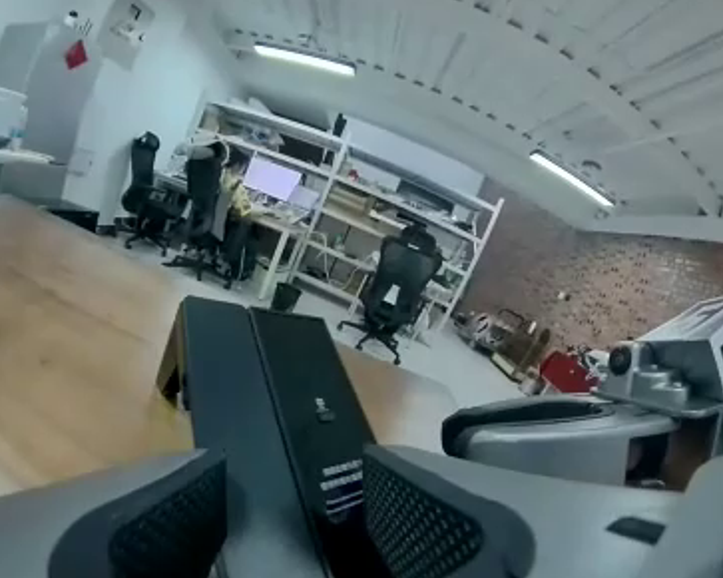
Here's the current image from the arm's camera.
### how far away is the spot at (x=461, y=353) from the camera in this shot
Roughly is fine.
4.0 meters

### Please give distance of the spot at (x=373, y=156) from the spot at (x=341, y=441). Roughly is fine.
3.5 meters

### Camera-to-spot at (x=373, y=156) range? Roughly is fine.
3.2 meters

